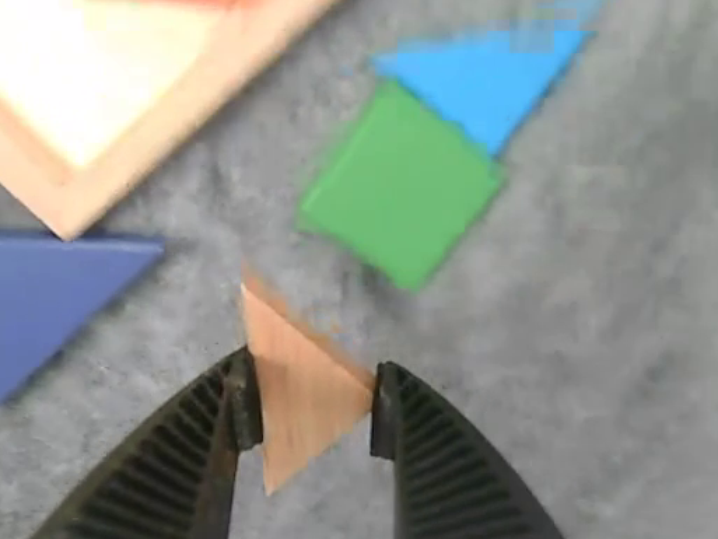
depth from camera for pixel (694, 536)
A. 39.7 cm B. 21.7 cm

B

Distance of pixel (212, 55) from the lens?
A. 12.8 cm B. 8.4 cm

A

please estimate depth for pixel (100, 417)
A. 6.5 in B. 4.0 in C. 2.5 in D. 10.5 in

A

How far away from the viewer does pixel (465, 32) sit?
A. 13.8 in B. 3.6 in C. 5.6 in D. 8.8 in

C

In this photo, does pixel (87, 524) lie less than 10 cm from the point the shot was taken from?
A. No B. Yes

B

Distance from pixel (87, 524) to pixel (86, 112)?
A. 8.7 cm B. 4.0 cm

A

